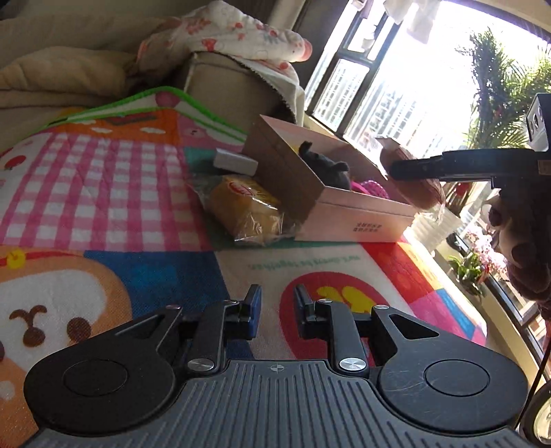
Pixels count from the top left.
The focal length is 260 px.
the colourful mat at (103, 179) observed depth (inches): 8.4
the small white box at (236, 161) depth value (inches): 10.8
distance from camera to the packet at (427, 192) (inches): 8.1
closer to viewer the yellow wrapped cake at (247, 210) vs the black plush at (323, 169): yellow wrapped cake
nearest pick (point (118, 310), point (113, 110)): point (118, 310)
